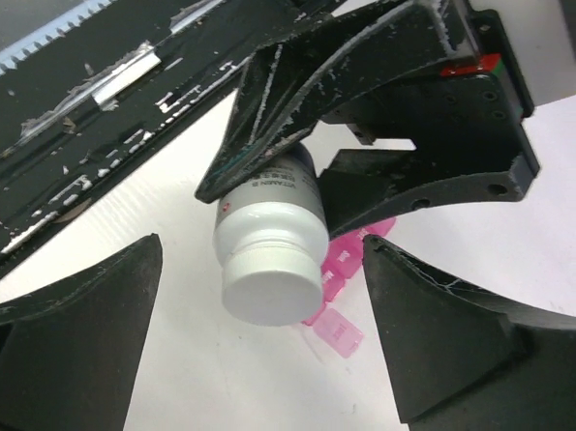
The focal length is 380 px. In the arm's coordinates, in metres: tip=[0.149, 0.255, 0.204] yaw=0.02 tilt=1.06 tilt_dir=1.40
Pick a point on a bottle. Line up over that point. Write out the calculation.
Bottle: pixel (271, 233)
Spot straight below the gripper: (261, 242)
Offset right in the image ~ 0.001 m
Offset up in the image ~ 0.004 m
Image right, in the arm's axes = (cos(yaw), sin(yaw)) = (cos(0.02), sin(0.02)) = (1.000, 0.020)
Image up, in the arm's axes = (-sin(yaw), cos(yaw)) = (-0.020, 1.000)
Move = offset right * image right + offset up * image up = 0.001 * (1.000, 0.020) + 0.004 * (-0.020, 1.000) = (0.001, 0.004) m
New position = tip + move = (0.149, 0.255) + (0.001, 0.004) = (0.150, 0.259) m
Length of the move = sqrt(0.001**2 + 0.004**2) = 0.004 m
Lined up before moving (within 0.02 m)? 0.004 < 0.02, so yes
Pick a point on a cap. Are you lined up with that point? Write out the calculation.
Cap: pixel (271, 280)
Spot straight below the gripper: (261, 242)
Offset right in the image ~ 0.000 m
Offset up in the image ~ -0.013 m
Image right, in the arm's axes = (cos(yaw), sin(yaw)) = (cos(0.02), sin(0.02)) = (1.000, 0.020)
Image up, in the arm's axes = (-sin(yaw), cos(yaw)) = (-0.020, 1.000)
Move = offset right * image right + offset up * image up = 0.000 * (1.000, 0.020) + (-0.013) * (-0.020, 1.000) = (0.000, -0.013) m
New position = tip + move = (0.149, 0.255) + (0.000, -0.013) = (0.149, 0.242) m
Length of the move = sqrt(0.000**2 + (-0.013)**2) = 0.013 m
Lined up (within 0.02 m)? 0.013 < 0.02, so yes
